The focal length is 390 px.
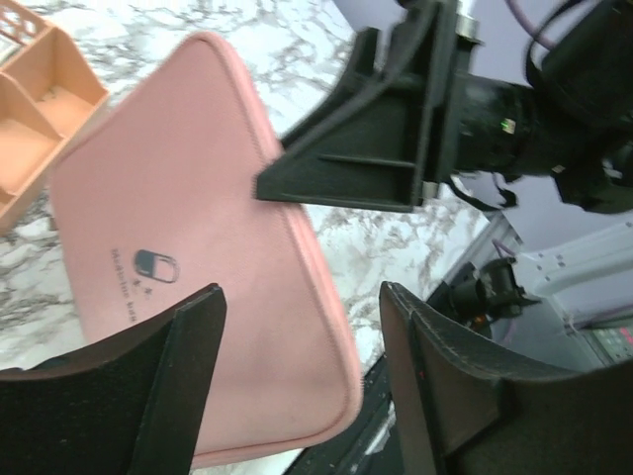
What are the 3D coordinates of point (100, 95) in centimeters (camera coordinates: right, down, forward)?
(-25.7, -17.2, 44.8)

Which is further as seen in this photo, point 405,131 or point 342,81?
point 342,81

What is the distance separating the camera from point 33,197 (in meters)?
0.39

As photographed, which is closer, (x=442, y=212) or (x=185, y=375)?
(x=185, y=375)

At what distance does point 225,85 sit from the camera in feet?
0.70

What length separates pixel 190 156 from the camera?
22.8 cm

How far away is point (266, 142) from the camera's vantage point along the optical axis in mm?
203

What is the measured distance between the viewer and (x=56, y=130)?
390 millimetres

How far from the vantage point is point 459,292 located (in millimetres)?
662

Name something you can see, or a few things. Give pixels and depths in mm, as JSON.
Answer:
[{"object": "lid", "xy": [198, 198], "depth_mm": 225}]

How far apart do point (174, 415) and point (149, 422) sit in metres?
0.01

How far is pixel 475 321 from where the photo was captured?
2.153 ft

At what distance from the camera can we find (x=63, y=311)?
377 mm

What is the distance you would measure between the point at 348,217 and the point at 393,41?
0.44m

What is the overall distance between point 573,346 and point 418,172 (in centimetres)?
86.2

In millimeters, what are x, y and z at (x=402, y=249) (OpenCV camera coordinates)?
(141, 12, 669)

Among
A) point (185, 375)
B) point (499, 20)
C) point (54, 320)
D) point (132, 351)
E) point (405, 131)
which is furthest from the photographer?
point (499, 20)

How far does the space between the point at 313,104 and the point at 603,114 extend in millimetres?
538
